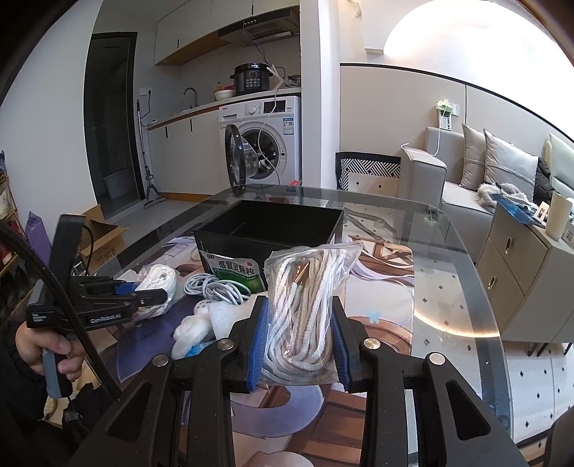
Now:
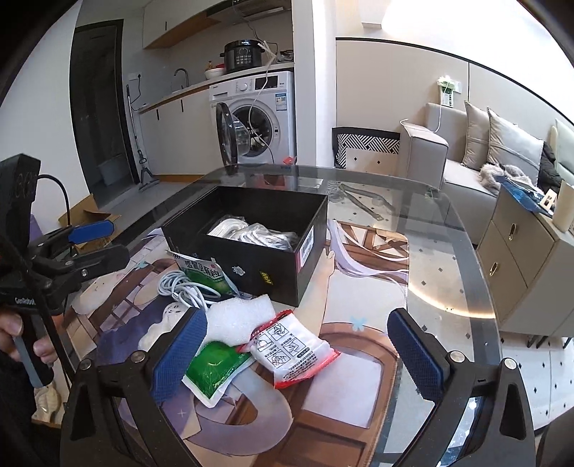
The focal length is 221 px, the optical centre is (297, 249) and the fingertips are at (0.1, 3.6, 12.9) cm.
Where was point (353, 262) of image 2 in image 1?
[365, 268]
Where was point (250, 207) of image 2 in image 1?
[272, 220]
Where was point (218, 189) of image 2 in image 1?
[242, 203]
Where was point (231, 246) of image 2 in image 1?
[264, 248]
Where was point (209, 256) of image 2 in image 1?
[245, 256]
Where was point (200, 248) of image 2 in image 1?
[234, 250]
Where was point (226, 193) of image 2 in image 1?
[249, 207]
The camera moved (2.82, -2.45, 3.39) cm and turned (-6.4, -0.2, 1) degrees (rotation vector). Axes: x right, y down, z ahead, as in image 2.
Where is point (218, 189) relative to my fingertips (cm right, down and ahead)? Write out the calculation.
Same point in image 1: (242, 203)
Lens distortion: too large to triangulate
Estimated depth ≈ 31.5 cm
Right of the camera ≈ -12.2 cm
Down from the camera ≈ -9.1 cm
Offset = (right, down, depth) − fingertips = (-12.2, -9.1, 31.5) − (0.1, 3.6, 12.9) = (-12.3, -12.7, 18.6) cm
Is that point where the fingertips would close? no
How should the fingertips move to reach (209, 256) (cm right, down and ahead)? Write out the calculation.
Same point in image 1: (245, 256)
Lens distortion: too large to triangulate
Estimated depth ≈ 22.6 cm
Right of the camera ≈ -9.5 cm
Down from the camera ≈ 0.8 cm
Offset = (right, down, depth) − fingertips = (-9.5, 0.8, 22.6) − (0.1, 3.6, 12.9) = (-9.6, -2.8, 9.7) cm
Is that point where the fingertips would close? no
